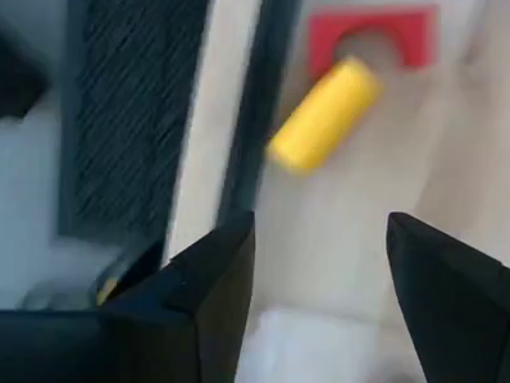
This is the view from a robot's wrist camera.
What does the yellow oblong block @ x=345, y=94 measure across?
Approx. 3.0 cm.
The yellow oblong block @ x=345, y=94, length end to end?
Approx. 6.7 cm.
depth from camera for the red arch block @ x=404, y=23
Approx. 20.9 cm.
